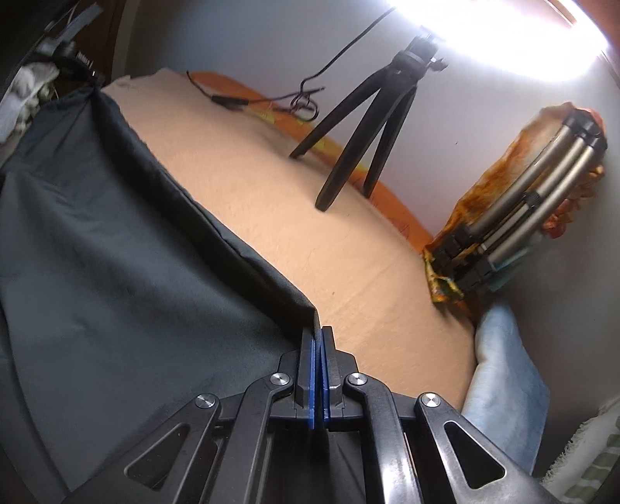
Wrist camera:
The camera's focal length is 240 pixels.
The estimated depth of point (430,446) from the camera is 4.8 cm.
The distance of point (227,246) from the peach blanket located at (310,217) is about 11.9 cm.
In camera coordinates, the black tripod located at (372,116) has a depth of 17.7 cm.
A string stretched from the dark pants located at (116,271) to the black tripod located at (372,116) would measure 23.1 cm.
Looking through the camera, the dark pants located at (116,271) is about 11.8 cm away.
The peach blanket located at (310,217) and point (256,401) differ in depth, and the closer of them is point (256,401).
